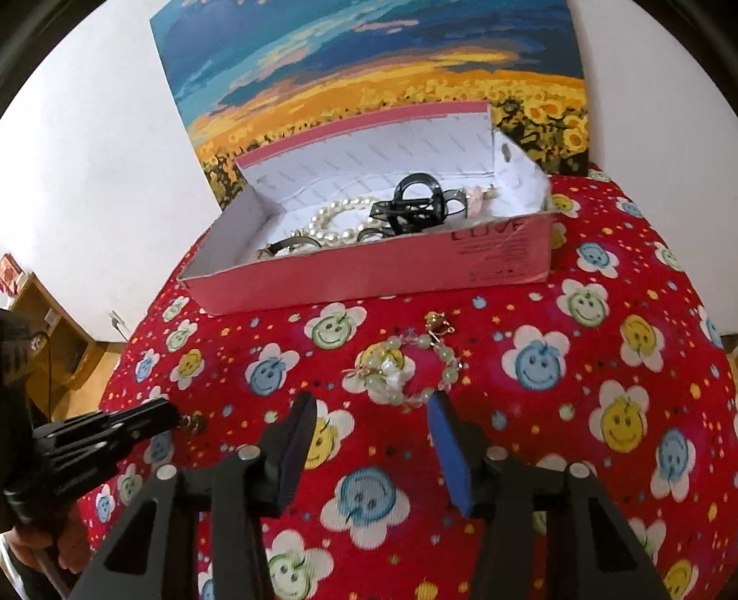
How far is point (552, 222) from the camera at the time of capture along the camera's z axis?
0.134 m

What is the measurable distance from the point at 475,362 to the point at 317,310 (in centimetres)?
11.1

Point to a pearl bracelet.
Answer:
(329, 213)

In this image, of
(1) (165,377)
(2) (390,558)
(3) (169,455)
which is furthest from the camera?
(1) (165,377)

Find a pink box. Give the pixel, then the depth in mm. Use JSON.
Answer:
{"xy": [369, 275], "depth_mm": 177}

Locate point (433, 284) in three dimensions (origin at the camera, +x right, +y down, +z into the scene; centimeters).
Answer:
(3.9, -1.0, 17.7)

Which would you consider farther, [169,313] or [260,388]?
[169,313]

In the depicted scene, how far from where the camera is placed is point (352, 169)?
291 millimetres

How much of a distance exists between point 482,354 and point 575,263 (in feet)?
0.335

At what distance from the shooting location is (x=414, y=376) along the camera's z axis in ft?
0.477

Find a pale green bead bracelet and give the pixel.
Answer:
(407, 365)

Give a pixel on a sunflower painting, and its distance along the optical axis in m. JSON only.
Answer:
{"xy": [369, 75], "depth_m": 0.239}

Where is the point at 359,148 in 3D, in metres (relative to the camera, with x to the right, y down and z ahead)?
(-0.010, -0.155, 0.270)

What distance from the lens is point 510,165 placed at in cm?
22.2

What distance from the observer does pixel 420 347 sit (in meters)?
0.157

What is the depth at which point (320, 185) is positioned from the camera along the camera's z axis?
30.8cm

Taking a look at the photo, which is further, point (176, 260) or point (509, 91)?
point (176, 260)

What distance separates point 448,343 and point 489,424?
0.168 ft

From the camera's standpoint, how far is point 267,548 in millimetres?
97

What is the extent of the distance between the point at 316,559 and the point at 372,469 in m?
0.053

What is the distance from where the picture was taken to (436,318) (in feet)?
0.556

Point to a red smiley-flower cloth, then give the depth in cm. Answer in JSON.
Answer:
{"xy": [583, 375], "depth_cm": 11.7}
